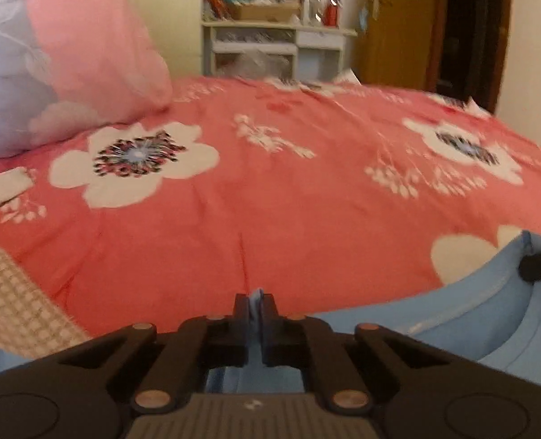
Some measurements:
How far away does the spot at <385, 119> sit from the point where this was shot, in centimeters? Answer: roughly 60.8 cm
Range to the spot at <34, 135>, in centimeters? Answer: roughly 38.6 cm
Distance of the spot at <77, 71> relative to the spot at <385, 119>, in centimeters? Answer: roughly 54.2 cm
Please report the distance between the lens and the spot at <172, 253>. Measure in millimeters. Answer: roughly 261 mm
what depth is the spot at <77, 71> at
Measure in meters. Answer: roughly 0.384 m
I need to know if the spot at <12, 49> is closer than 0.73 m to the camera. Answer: yep
